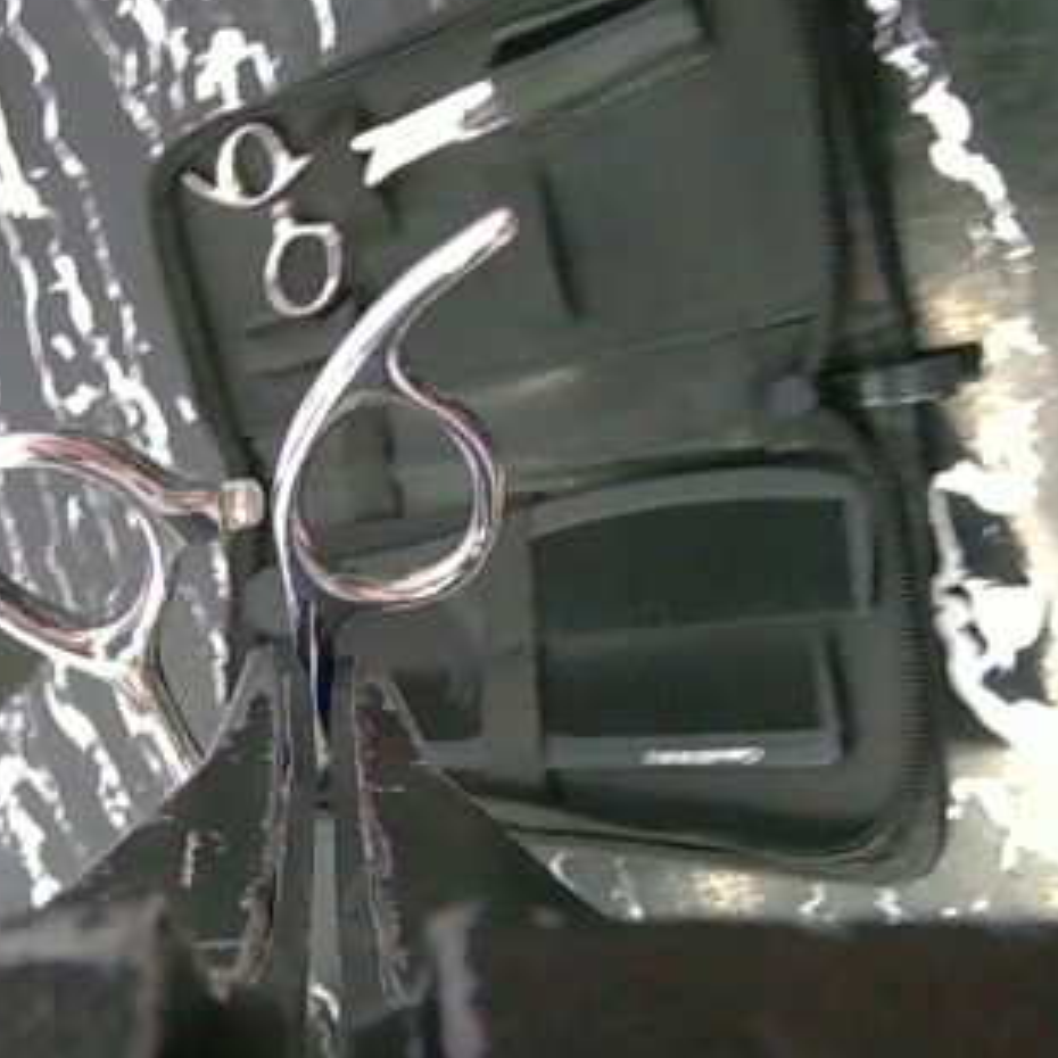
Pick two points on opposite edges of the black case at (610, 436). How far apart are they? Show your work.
Physical size ≈ 21.6 cm
Endpoints: (441, 15), (785, 869)
Apparent size = √((785 - 441)² + (869 - 15)²) = 921 px
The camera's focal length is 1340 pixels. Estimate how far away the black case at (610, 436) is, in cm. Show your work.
Distance from the camera = focal length · physical size / apparent size = 1340 · 21.6 / 921 = 31.4 cm
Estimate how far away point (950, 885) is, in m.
0.309
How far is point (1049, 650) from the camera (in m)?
0.278
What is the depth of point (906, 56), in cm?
26.3
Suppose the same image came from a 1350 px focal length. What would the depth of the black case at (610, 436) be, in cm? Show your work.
Distance from the camera = focal length · physical size / apparent size = 1350 · 21.6 / 921 = 31.7 cm
